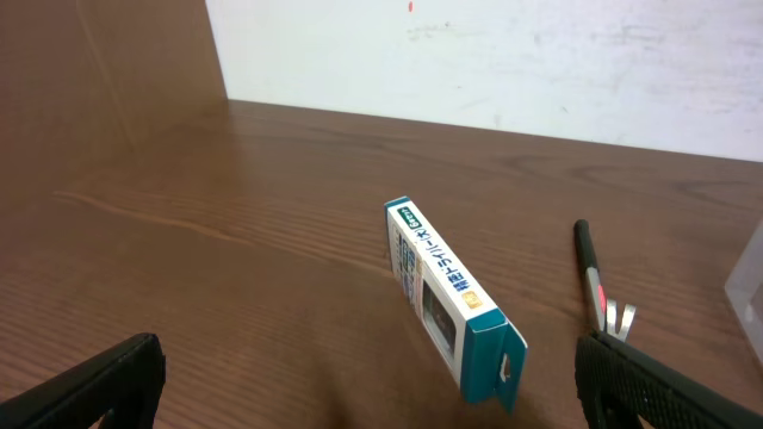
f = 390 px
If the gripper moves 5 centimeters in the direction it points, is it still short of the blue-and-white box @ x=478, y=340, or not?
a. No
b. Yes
b
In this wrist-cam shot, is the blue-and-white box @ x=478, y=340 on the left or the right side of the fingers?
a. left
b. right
b
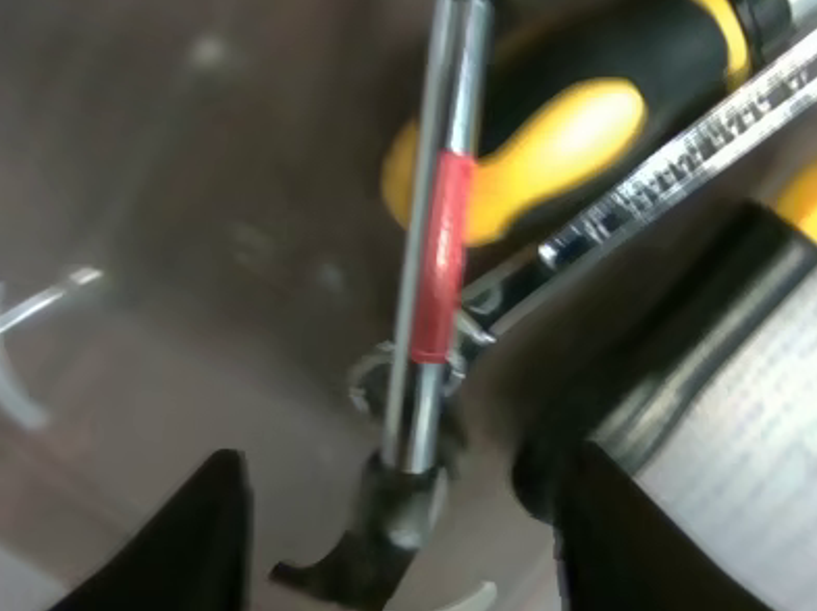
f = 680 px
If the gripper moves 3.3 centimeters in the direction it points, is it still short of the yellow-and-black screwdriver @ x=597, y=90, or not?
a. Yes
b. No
a
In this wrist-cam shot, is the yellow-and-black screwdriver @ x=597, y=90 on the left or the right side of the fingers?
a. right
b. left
a
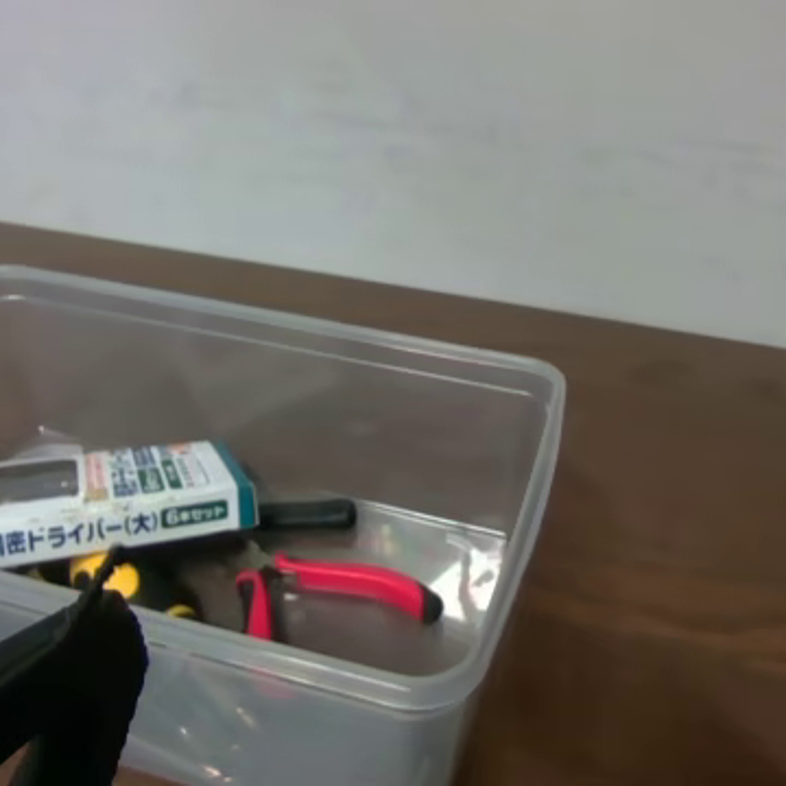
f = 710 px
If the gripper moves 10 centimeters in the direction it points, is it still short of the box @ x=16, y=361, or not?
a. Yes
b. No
a
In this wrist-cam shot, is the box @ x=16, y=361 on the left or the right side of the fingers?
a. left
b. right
a
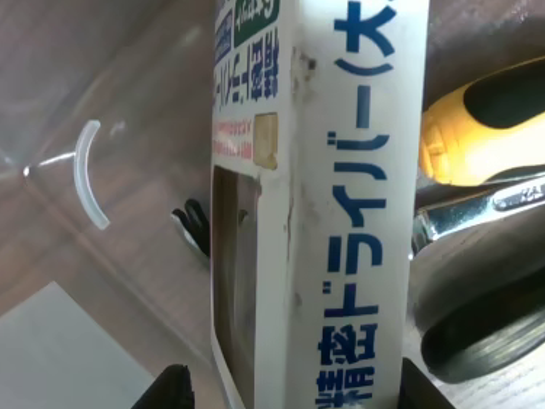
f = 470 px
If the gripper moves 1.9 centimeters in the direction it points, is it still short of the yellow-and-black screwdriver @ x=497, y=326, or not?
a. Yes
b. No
a
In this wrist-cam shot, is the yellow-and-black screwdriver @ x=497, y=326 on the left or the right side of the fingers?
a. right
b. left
a
